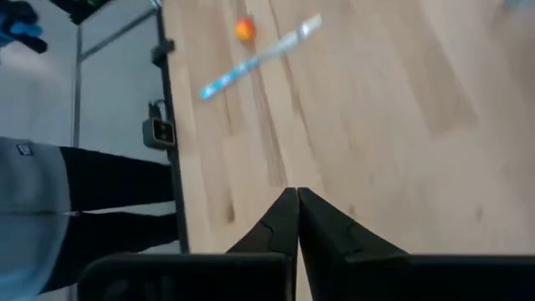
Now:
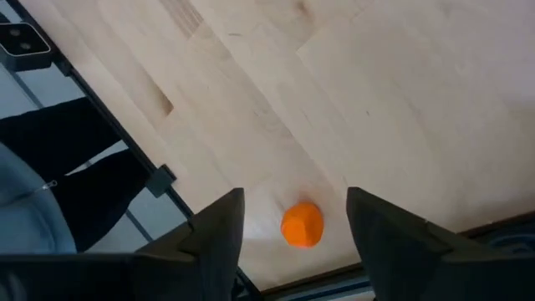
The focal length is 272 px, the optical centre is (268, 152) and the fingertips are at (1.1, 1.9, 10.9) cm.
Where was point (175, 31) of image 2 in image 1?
[264, 178]
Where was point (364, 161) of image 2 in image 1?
out of view
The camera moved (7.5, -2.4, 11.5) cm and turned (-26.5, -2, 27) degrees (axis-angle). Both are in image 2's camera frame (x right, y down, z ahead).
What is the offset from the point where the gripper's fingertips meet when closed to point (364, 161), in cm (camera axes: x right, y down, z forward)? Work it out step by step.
In image 1: out of view, so can't triangulate
Estimated depth ≈ 23.1 cm
Right of the camera = (x − centre x) × depth ÷ focal length = (364 − 268) × 23.1 ÷ 272 = 8.2 cm
Down from the camera = (y − centre y) × depth ÷ focal length = (161 − 152) × 23.1 ÷ 272 = 0.8 cm
Offset = (right, down, depth) − fingertips = (8.2, 0.8, 23.1) − (1.1, 1.9, 10.9) = (7.1, -1.1, 12.2) cm
Would closing now pinch that exact spot? no
